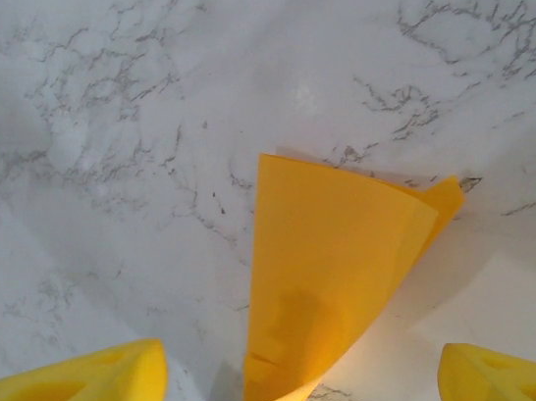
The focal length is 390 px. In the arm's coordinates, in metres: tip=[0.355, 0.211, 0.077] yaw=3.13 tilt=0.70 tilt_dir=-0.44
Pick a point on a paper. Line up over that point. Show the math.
Paper: pixel (339, 238)
Going straight down, the gripper lands at: (409, 288)
Gap right in the image ≈ -0.028 m
Gap up in the image ≈ 0.017 m
Image right, in the arm's axes = (cos(yaw), sin(yaw)) = (cos(3.13), sin(3.13)) = (-1.000, 0.012)
Image up, in the arm's axes = (-sin(yaw), cos(yaw)) = (-0.012, -1.000)
Move = gap right · image right + gap up · image up = -0.028 · (-1.000, 0.012) + 0.017 · (-0.012, -1.000) = (0.028, -0.017) m
New position = tip + move = (0.355, 0.211) + (0.028, -0.017) = (0.383, 0.194) m
Length of the move = √(0.028² + (-0.017)²) = 0.033 m
Lined up before moving (within 0.02 m)? 0.033 ≥ 0.02, so no
